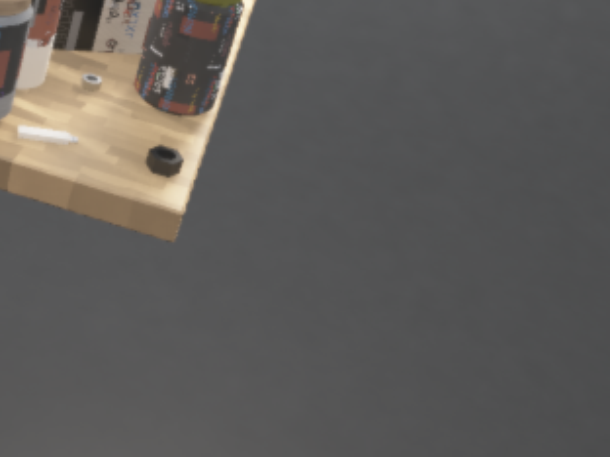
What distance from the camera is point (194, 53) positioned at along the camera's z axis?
3.730ft

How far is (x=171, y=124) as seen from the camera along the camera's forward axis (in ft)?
3.798

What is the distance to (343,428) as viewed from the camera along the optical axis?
7.220ft

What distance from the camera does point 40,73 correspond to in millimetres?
1135

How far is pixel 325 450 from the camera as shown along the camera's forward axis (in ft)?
7.026

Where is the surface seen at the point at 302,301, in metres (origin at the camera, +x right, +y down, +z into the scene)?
(-0.006, 0.135, 2.478)

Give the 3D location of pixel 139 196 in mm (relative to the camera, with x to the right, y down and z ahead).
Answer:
(-129, -25, 1041)

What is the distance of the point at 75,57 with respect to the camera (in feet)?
3.972

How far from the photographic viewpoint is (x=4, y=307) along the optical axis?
7.195ft

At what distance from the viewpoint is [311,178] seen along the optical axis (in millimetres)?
2893

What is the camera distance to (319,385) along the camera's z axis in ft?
7.476
